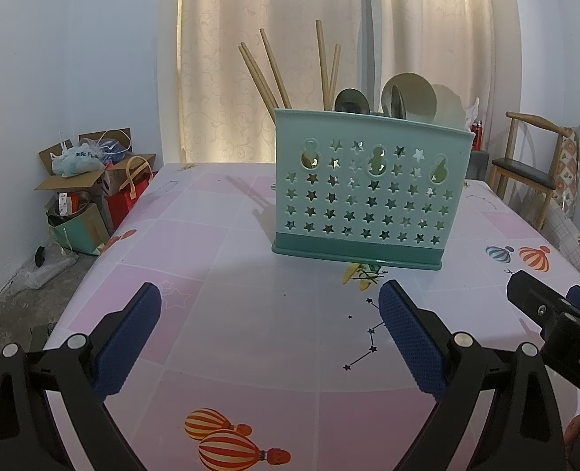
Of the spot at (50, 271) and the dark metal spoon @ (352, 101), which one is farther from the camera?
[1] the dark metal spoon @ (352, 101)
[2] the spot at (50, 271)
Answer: [2]
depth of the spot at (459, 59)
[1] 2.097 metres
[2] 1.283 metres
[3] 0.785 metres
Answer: [2]
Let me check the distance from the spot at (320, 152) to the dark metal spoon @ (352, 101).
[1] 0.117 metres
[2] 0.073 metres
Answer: [2]
